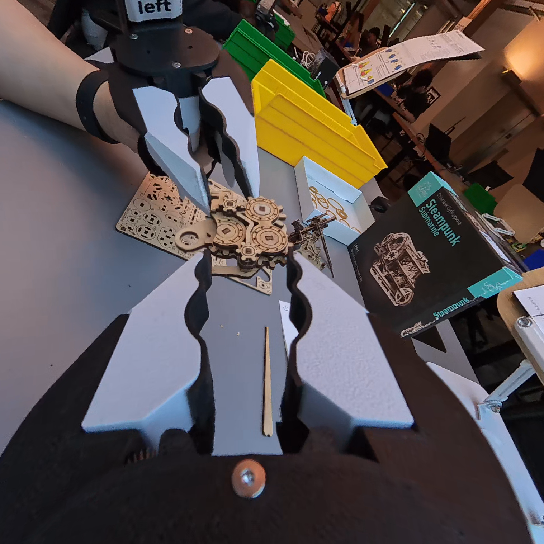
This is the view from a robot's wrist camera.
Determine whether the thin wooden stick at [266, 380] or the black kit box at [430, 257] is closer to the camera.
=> The thin wooden stick
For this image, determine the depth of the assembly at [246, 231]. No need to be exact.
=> 15 centimetres
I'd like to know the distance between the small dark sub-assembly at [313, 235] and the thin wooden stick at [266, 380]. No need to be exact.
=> 21 centimetres
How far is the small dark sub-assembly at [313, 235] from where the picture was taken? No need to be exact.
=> 40 centimetres
